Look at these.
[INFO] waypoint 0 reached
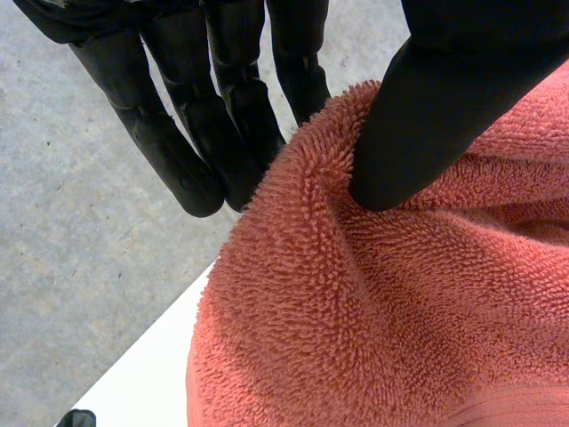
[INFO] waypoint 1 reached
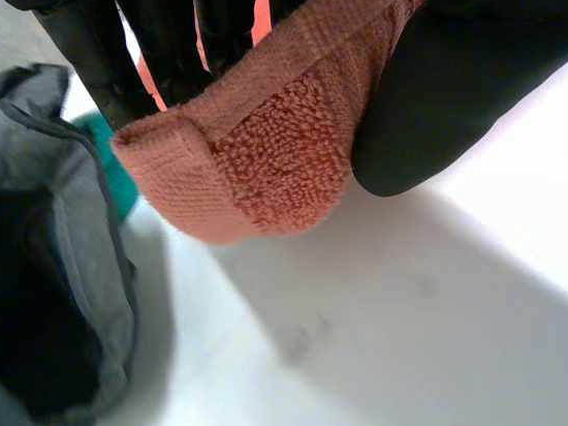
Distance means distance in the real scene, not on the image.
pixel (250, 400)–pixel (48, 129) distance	14.6 centimetres
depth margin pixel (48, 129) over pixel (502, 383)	2.2 centimetres
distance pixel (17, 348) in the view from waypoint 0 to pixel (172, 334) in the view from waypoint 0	23.5 centimetres
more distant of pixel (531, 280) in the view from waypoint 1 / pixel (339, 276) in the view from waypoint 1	pixel (339, 276) in the view from waypoint 1
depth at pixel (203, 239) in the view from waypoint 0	64.1 centimetres
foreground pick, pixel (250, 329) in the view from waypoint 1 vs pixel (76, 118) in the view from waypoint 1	pixel (250, 329) in the view from waypoint 1
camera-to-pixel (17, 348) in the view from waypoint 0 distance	51.7 centimetres
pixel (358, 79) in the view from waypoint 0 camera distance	79.2 centimetres
